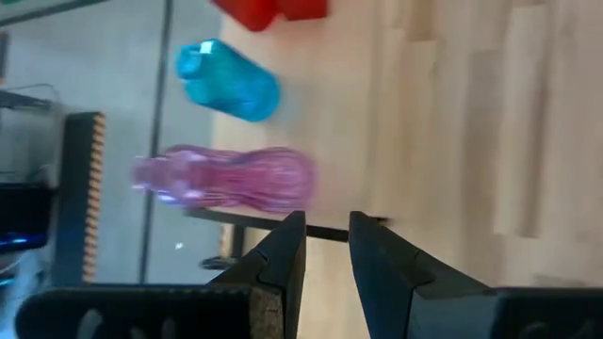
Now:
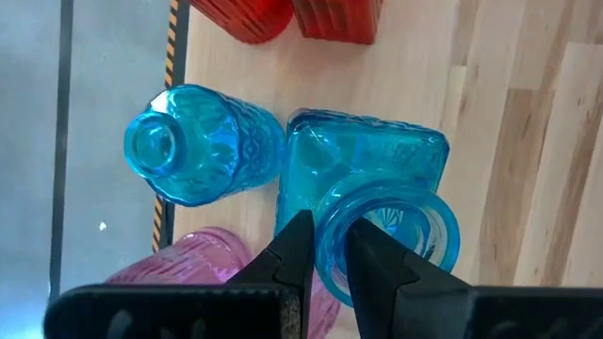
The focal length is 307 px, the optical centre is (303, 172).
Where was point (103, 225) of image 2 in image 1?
[179, 245]
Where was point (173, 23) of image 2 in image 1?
hidden
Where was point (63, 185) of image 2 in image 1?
[151, 211]
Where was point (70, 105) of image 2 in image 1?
[159, 145]
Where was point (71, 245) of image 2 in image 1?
[154, 263]
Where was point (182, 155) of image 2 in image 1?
[201, 66]
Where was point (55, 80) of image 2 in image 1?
[150, 126]
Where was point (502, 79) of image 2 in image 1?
[463, 45]
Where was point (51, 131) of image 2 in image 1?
hidden
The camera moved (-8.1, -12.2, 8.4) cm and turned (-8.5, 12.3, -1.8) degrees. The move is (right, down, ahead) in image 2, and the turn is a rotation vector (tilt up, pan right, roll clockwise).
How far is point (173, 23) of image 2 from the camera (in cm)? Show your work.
In image 1: hidden, so can't triangulate
Depth ≈ 130.9 cm
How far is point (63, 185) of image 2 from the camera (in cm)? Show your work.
In image 1: (151, 211)
Lens distortion: small
With the camera's turn undone = (151, 211) rotated by (8.5, -12.3, 1.8) degrees = (58, 161)
Parallax in y = 161 - 185 = -24 px
Pixels from centre = 161 - 172 = -11 px
Depth = (focal length * move down - pixels from centre * move ahead) / parallax = (307 * (-12.2) - (-11) * 8.4) / (-24) = (-3745.4 - (-92.4)) / (-24) = -3653 / (-24) = 152.2 cm
